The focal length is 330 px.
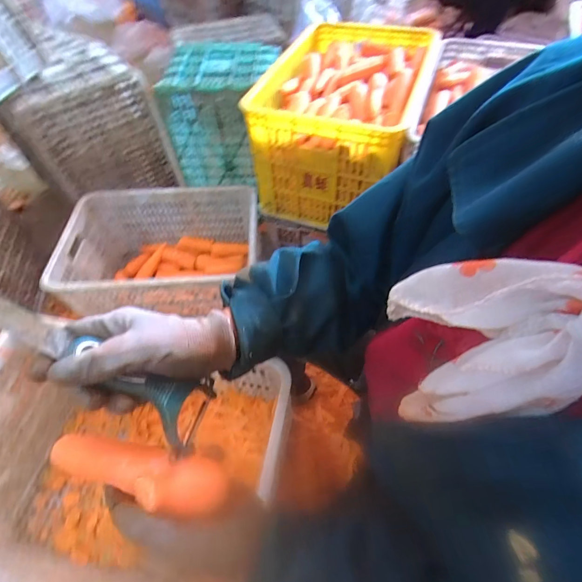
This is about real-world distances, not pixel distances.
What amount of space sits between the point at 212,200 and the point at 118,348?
0.897 m

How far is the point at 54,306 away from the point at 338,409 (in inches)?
37.98

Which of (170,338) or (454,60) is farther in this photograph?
(454,60)

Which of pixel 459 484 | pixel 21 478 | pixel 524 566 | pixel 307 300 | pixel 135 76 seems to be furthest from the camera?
pixel 135 76

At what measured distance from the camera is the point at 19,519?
0.787 metres

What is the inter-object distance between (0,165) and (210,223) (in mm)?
1655

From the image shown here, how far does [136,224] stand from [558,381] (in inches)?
46.99

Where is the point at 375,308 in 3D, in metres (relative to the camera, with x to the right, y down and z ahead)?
(0.091, 0.019, 0.361)

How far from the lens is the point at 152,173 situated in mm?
1216

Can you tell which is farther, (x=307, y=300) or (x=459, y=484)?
(x=307, y=300)

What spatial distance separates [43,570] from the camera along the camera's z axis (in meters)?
0.611

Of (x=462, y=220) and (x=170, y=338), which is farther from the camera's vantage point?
(x=170, y=338)

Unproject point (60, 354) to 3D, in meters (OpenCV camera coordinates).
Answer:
(-0.177, 0.048, 0.255)

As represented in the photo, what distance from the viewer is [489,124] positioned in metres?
0.207

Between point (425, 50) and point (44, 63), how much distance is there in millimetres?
1116

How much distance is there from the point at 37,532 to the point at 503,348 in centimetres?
103.8

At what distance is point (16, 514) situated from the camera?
0.776 m

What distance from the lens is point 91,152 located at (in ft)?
3.570

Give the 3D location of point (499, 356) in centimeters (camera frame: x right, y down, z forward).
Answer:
(10.0, 3.2, 16.0)

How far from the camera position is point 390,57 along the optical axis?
2.832 ft

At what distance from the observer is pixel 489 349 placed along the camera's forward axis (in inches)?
6.49

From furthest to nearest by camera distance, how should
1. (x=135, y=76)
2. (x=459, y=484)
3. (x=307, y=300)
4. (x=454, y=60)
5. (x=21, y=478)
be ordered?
(x=135, y=76) → (x=454, y=60) → (x=21, y=478) → (x=307, y=300) → (x=459, y=484)

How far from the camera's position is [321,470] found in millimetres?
762
